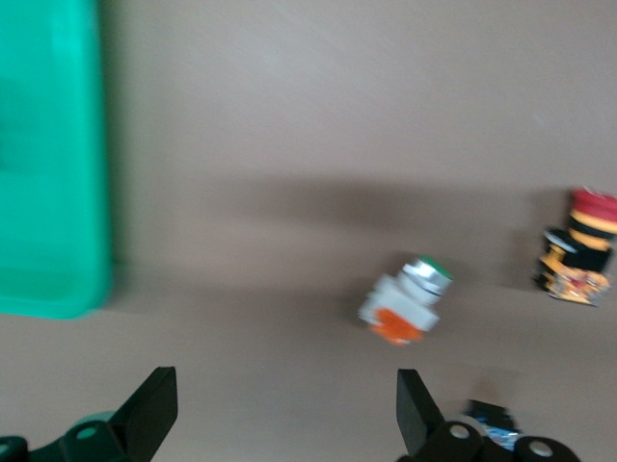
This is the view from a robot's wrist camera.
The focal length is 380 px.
Q: Should you shift left or right to be lined up with the green tray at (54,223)? Answer in a sentence.
A: The lateral correction needed for the green tray is to the left.
Q: Where along the depth axis is the green tray, counting from the camera, in centimeters? Answer in a sentence.
A: Relative to the camera, the green tray sits at a depth of 28.1 cm.
